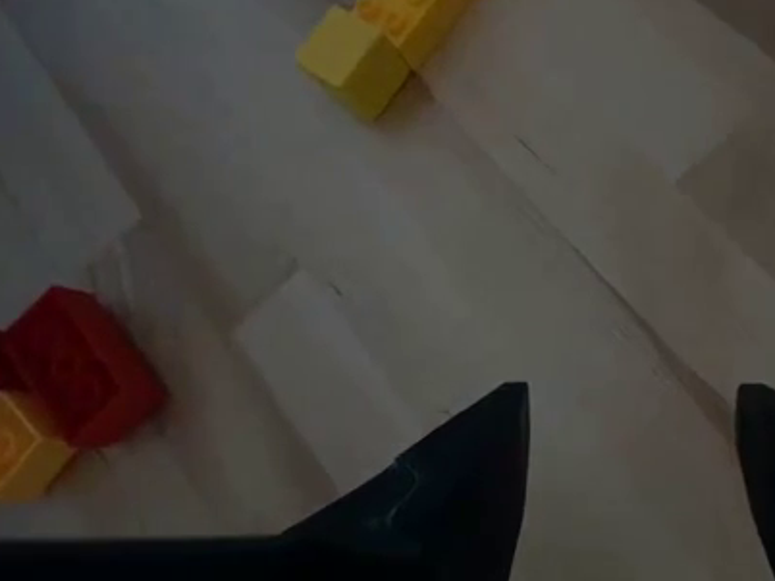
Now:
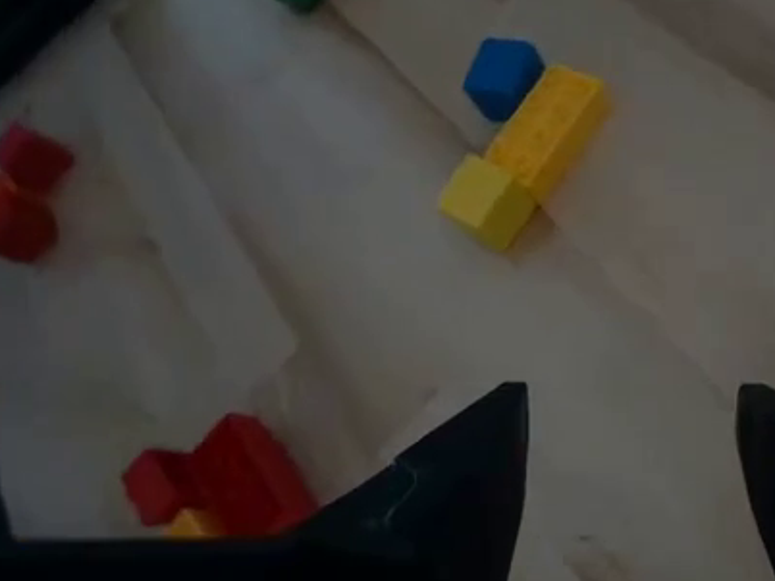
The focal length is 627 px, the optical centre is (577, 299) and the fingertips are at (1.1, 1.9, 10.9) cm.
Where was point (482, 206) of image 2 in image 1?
[346, 63]
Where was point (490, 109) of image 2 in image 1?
out of view
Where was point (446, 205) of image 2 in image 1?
[304, 60]
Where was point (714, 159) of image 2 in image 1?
[601, 30]
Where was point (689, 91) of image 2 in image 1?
out of view
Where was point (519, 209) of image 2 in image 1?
[390, 72]
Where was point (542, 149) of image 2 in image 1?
[417, 5]
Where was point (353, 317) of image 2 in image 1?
[203, 186]
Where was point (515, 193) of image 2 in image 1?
[384, 52]
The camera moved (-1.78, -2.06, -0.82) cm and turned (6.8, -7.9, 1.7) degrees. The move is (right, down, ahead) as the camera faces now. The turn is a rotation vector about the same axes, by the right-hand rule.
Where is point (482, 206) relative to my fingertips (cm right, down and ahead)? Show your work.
Match in image 1: (346, 63)
Lens distortion: small
Corrected for the turn = (346, 63) rotated by (-6.8, 7.9, -1.7) degrees = (441, 157)
Disparity in y = 157 − 206 = -49 px
Pixels from centre = 157 − 299 = -142 px
Depth = (focal length × move down − pixels from centre × move ahead) ÷ disparity = (627 × (-2.06) − (-142) × (-0.82)) ÷ (-49) = (-1291.62 − 116.44) ÷ (-49) = -1408.06 ÷ (-49) = 28.7 cm
Right of the camera = (x − centre x) × depth ÷ focal length = (482 − 577) × 28.7 ÷ 627 = -4.3 cm
Down from the camera = (y − centre y) × depth ÷ focal length = (206 − 299) × 28.7 ÷ 627 = -4.3 cm
Offset = (right, down, depth) − fingertips = (-4.3, -4.3, 28.7) − (1.1, 1.9, 10.9) = (-5.4, -6.2, 17.8) cm
Is that point where the fingertips would close? no
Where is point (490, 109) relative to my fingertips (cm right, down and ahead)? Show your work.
Match in image 1: out of view, so can't triangulate
Depth by eye ≈ 32.2 cm
Right of the camera = (x − centre x) × depth ÷ focal length = (490 − 577) × 32.2 ÷ 627 = -4.5 cm
Down from the camera = (y − centre y) × depth ÷ focal length = (109 − 299) × 32.2 ÷ 627 = -9.8 cm
Offset = (right, down, depth) − fingertips = (-4.5, -9.8, 32.2) − (1.1, 1.9, 10.9) = (-5.6, -11.7, 21.3) cm
Is that point where the fingertips would close? no
